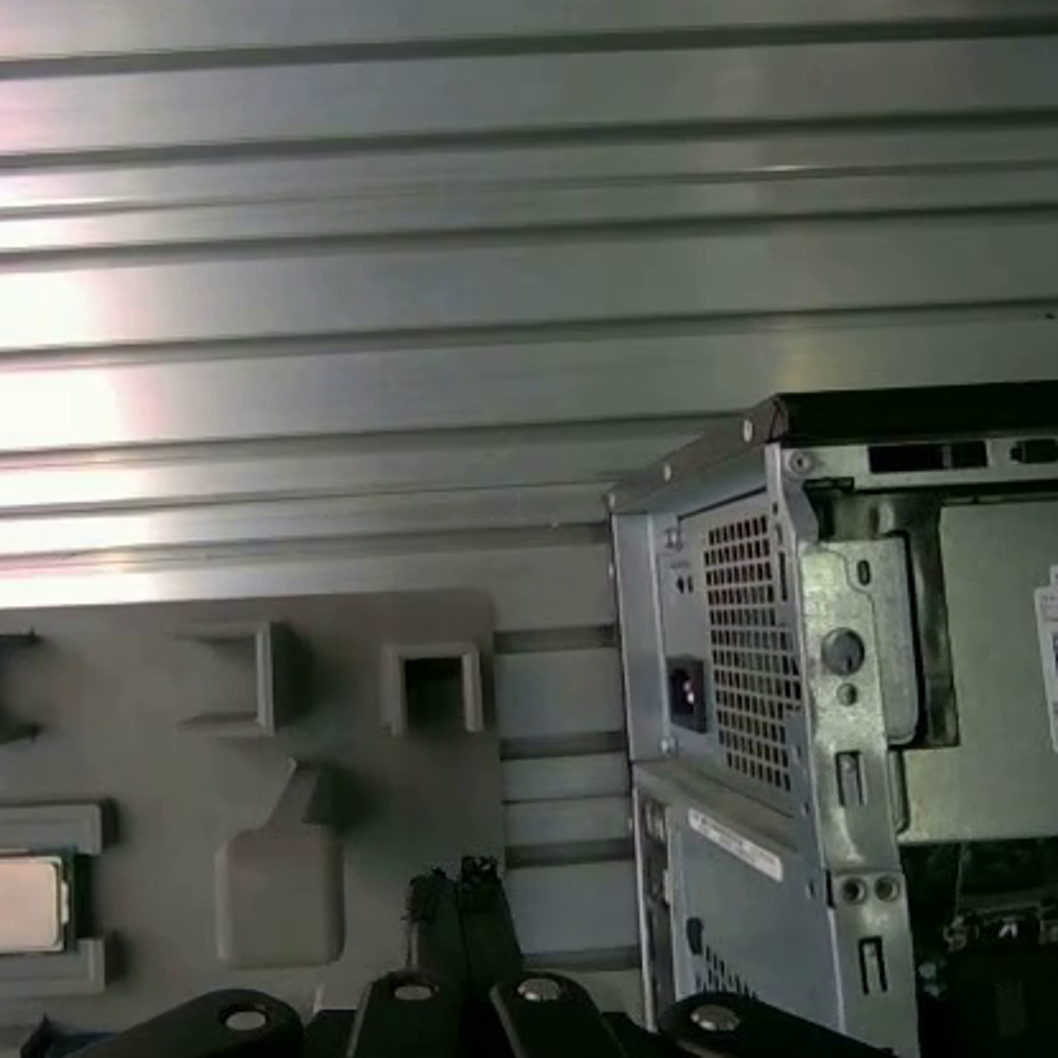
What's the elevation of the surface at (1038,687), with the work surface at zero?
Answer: around 15.8 cm
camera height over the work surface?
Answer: around 38.6 cm
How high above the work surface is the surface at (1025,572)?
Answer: around 15.9 cm
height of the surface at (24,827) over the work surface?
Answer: around 1.5 cm
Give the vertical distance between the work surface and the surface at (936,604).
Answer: around 17.0 cm
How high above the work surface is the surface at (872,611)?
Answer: around 17.1 cm
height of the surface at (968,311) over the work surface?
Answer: around 0.0 cm
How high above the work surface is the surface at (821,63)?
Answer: around 0.0 cm
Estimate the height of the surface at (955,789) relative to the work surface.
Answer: around 15.8 cm
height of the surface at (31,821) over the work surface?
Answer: around 1.5 cm
